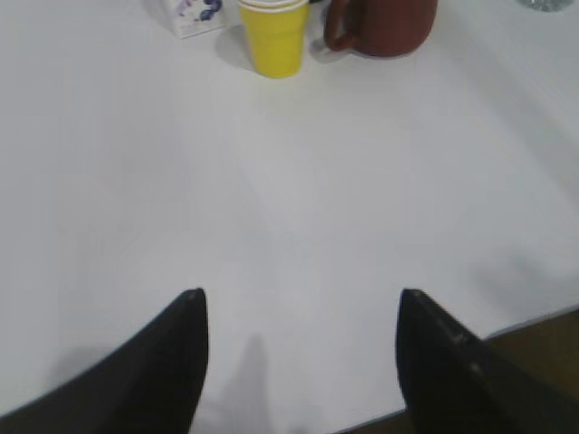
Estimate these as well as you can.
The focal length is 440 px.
Distance from camera: which is greater, point <298, 193> or point <61, 296>?
point <298, 193>

how far away is point <310, 333> from the camera in this shot
Answer in centimetres. Roughly is fine.
Around 28 centimeters.

What is the distance between the camera and point <243, 352> in centimetres? Roughly is fine.
Point <243, 352> sits about 28 centimeters away.

distance camera point <351, 269>
Answer in centimetres. Roughly is fine.
The camera is 31 centimeters from point <351, 269>.

Let me know the depth of point <242, 381>. Answer in centimetres. Roughly is fine.
27 centimeters or so.

Between point <310, 333> and point <243, 352>, how far is it in centimetres? Roughly is fine.
It comes to 4 centimeters.

From this vantage point, how far off is point <397, 201> in centimetres? Roughly is fine.
Its depth is about 34 centimeters.

